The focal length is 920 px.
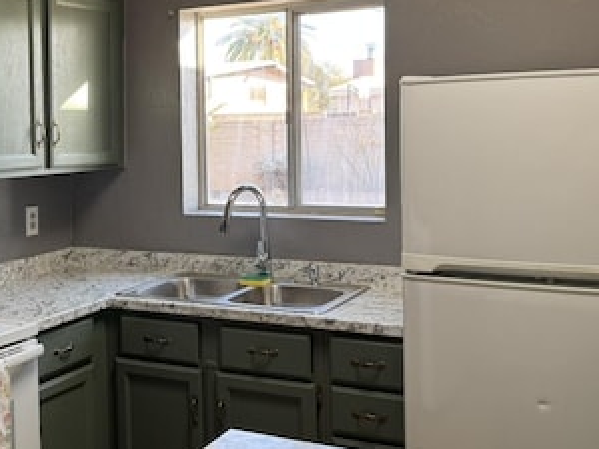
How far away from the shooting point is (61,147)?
3512mm

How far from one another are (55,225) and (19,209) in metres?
0.26

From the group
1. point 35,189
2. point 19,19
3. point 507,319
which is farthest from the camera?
point 35,189

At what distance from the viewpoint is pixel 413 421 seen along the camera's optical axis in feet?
9.51

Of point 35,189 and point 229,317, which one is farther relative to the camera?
point 35,189

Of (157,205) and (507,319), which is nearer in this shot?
(507,319)

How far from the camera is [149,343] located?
3.34 meters

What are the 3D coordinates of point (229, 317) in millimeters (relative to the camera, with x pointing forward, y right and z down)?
(3195, -245, 320)

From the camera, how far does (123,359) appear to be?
338 centimetres

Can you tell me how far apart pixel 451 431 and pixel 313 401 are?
0.50 meters

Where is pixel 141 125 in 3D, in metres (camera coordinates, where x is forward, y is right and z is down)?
(3.94, -0.69, -0.43)

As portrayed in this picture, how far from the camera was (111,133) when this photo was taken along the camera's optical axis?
3.85m

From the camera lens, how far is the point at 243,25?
3.86 m

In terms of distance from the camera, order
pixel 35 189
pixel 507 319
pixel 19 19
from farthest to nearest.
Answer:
1. pixel 35 189
2. pixel 19 19
3. pixel 507 319

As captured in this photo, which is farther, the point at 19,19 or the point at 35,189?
the point at 35,189

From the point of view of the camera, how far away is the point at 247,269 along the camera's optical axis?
12.5 ft

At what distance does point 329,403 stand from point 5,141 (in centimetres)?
145

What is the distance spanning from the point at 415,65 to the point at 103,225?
153 cm

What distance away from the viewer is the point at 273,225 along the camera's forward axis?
3.78m

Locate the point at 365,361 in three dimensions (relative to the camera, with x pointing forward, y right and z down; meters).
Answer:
(3.05, 0.20, 0.44)

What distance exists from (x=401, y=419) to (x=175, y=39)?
182 centimetres

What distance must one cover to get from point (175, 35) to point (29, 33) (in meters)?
0.73

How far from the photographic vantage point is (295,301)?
366 centimetres
